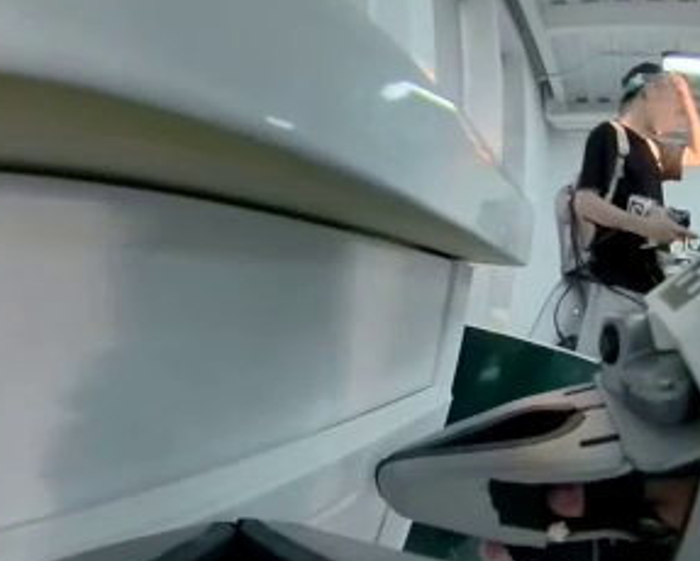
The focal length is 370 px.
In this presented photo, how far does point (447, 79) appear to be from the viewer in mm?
1967

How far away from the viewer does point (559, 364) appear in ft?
1.352

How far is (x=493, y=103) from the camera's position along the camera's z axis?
209.5 cm

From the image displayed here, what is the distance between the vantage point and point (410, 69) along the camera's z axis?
10.8cm
